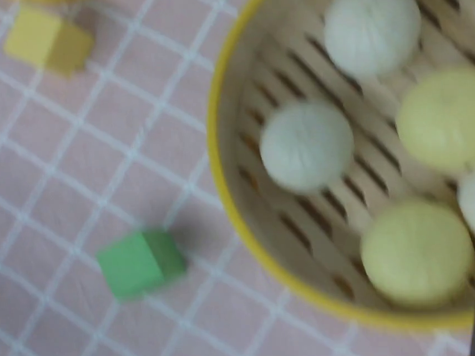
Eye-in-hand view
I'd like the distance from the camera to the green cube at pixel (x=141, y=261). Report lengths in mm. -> Somewhere near 306 millimetres.
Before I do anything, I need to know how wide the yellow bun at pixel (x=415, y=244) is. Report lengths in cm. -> That'd be about 5.5 centimetres.
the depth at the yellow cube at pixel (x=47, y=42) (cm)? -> It's about 33.0 centimetres away.
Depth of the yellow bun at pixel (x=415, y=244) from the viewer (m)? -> 0.247 metres, roughly.
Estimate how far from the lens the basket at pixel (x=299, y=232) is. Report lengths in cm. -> 29.5 centimetres from the camera.
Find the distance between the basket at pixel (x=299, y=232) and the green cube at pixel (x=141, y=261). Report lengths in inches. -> About 3.9 inches, straight-line.
